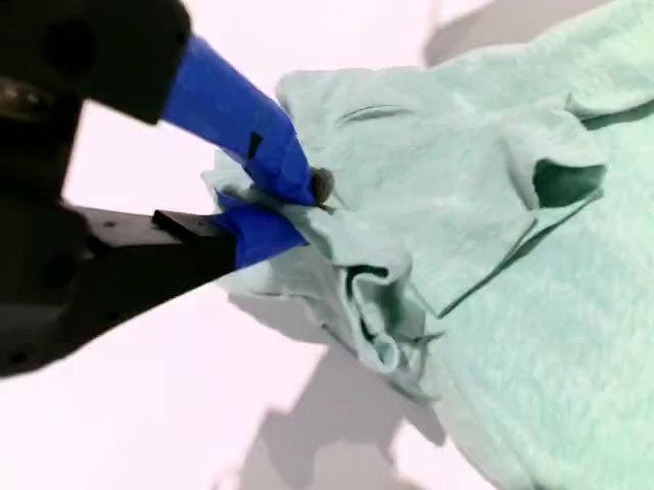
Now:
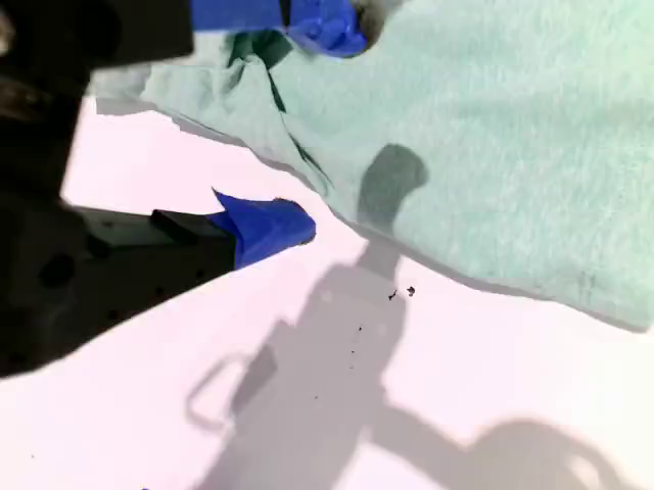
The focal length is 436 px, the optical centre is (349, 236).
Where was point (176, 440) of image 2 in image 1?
out of view
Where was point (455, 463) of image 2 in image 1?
out of view
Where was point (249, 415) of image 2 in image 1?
out of view
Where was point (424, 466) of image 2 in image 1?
out of view
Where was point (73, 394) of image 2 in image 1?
out of view
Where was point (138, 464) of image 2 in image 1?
out of view
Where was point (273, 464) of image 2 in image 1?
out of view
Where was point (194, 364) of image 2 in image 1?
out of view
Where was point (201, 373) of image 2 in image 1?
out of view
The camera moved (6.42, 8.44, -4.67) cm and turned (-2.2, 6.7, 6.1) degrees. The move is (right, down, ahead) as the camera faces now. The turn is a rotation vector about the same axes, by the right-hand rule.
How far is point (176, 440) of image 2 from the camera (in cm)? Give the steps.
Match in image 1: out of view, so can't triangulate
Depth ~ 17.8 cm
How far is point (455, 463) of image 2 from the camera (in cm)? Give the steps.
Match in image 1: out of view, so can't triangulate
Depth ~ 12.7 cm
